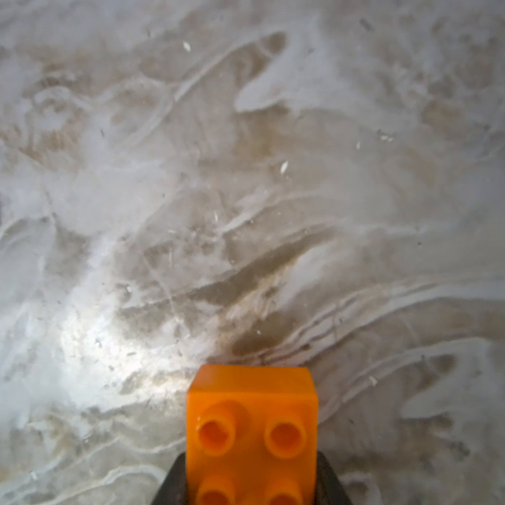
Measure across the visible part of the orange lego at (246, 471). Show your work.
True span ≈ 3.1 cm
Edge pixels: (186, 471), (315, 472)
Apparent span = sqrt((315 - 186)^2 + (472 - 471)^2) = 129 px
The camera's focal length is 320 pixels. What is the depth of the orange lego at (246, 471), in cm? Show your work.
Depth = focal length * true span / apparent span = 320 * 3.1 / 129 = 7.7 cm
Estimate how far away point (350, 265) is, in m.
0.091
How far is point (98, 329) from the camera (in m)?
0.099
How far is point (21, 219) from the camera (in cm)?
9.8
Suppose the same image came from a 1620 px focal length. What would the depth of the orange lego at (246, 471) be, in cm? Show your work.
Depth = focal length * true span / apparent span = 1620 * 3.1 / 129 = 38.9 cm
